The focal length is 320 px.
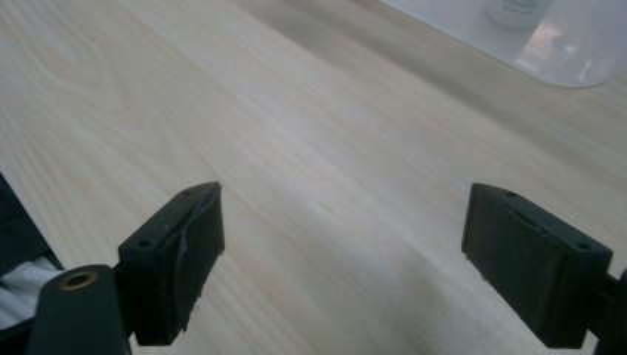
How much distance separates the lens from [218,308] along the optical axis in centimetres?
12.2

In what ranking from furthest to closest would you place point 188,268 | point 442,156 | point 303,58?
point 303,58 → point 442,156 → point 188,268

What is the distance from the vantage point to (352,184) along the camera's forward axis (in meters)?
0.141

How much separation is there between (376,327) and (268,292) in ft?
0.138

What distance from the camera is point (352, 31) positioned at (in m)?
0.183

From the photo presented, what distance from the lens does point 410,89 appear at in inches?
6.39

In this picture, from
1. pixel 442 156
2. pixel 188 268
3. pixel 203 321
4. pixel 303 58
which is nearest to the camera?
pixel 188 268

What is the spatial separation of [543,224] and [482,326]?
0.204 feet

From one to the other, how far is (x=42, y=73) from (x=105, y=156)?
8.1 centimetres

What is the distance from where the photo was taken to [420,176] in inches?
5.55

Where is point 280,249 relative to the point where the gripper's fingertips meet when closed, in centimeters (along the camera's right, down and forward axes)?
(-2.2, 2.3, 1.8)

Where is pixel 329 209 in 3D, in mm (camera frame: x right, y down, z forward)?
(7, 14, 137)

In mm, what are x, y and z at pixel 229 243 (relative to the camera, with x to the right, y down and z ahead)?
(-34, 27, 133)

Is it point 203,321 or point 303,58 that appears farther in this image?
point 303,58

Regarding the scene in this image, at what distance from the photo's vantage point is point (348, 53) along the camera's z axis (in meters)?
0.175

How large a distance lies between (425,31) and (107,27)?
7.60 inches

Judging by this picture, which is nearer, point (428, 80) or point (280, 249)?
point (280, 249)

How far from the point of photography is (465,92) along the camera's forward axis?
6.27 inches

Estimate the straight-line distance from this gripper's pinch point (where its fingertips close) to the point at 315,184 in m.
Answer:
0.031

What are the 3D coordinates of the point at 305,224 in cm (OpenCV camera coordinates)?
(-0.3, 2.0, 13.5)

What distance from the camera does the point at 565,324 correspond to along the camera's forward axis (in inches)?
2.59

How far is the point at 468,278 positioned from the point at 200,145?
0.130 meters

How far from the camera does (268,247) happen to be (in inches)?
5.16

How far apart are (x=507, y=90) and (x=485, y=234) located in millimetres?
105

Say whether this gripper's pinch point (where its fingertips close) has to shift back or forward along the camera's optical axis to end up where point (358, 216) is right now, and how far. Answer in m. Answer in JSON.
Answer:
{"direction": "forward", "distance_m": 0.022}

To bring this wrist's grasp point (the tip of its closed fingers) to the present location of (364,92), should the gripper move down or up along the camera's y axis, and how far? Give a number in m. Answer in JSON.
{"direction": "up", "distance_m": 0.050}
